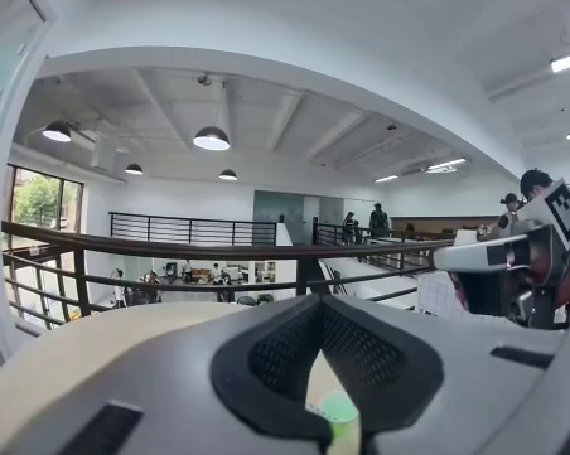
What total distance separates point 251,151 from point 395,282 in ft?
20.188

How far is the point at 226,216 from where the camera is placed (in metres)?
6.966

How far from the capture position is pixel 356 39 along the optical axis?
113.8 centimetres

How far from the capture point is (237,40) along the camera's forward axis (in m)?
0.919

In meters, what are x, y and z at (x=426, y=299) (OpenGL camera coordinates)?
(0.998, -0.558, -1.117)

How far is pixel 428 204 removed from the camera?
218.71 inches

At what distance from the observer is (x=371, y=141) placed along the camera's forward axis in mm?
4908

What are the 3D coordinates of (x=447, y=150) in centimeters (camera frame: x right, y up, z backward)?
(499.1, 233.6, -427.6)

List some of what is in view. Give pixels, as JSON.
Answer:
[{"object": "cup", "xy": [338, 408]}]

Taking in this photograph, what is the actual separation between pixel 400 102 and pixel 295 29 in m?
1.068

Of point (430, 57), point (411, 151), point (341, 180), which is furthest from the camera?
point (341, 180)

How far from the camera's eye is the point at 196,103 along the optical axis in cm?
366.5

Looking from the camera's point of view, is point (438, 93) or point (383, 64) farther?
point (438, 93)

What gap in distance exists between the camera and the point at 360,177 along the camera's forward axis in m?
7.480

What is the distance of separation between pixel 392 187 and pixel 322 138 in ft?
12.505

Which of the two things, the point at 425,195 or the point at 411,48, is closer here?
the point at 411,48

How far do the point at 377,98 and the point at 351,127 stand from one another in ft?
11.340

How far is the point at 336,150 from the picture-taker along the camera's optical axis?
5.876 meters
